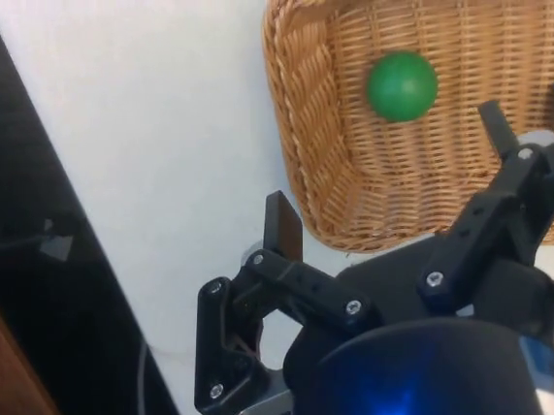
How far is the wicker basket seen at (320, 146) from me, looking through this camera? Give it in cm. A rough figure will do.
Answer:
41 centimeters
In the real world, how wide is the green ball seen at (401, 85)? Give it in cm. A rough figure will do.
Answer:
4 centimeters
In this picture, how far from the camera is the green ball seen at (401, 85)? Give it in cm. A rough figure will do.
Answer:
36 centimeters
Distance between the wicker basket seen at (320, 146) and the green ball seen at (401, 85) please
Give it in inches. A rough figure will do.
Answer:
3 inches
